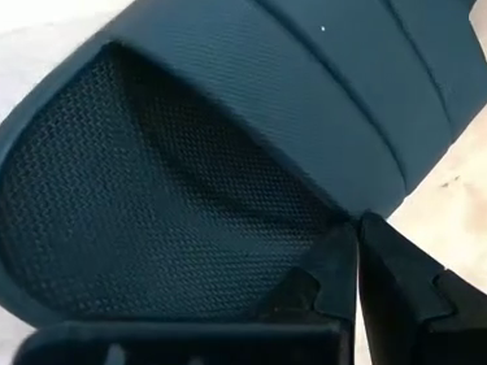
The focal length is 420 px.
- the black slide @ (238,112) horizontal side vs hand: left
